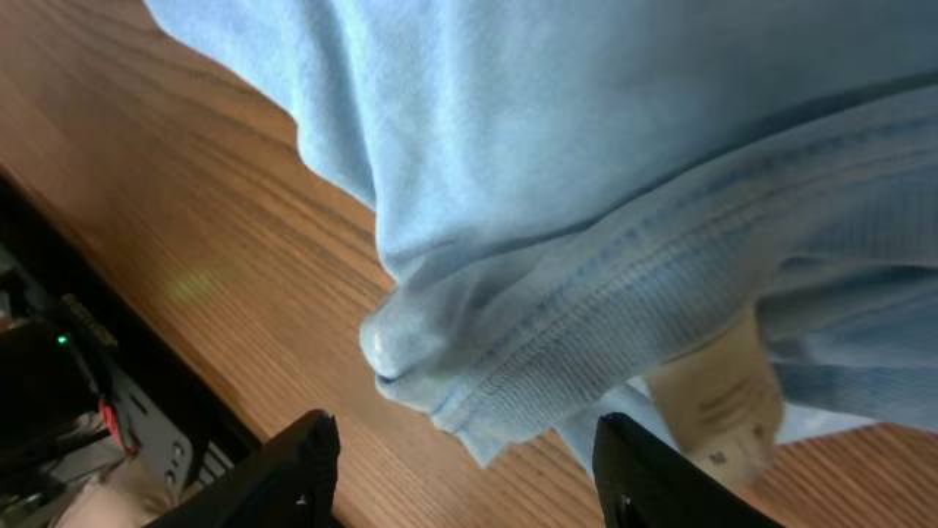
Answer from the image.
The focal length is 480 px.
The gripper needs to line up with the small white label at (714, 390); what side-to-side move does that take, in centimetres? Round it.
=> 5 centimetres right, more or less.
